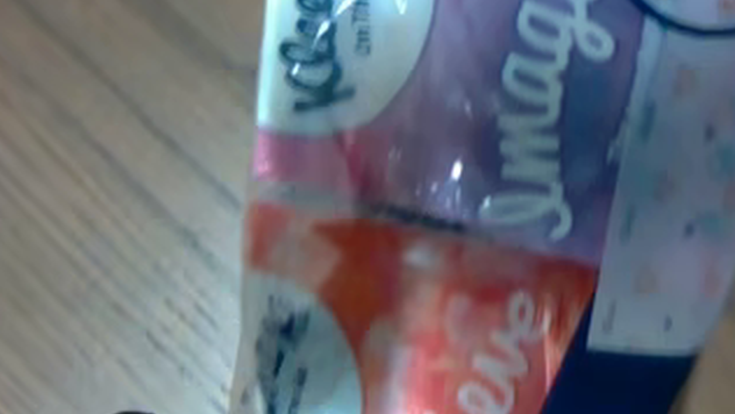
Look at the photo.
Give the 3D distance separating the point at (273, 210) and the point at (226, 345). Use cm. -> 8.9 cm
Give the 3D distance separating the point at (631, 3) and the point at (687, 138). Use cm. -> 1.8 cm
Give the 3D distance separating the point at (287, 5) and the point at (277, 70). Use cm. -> 0.9 cm
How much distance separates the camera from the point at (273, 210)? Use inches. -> 4.2 in
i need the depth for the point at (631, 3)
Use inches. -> 3.4 in
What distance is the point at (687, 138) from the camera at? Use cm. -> 8.7 cm
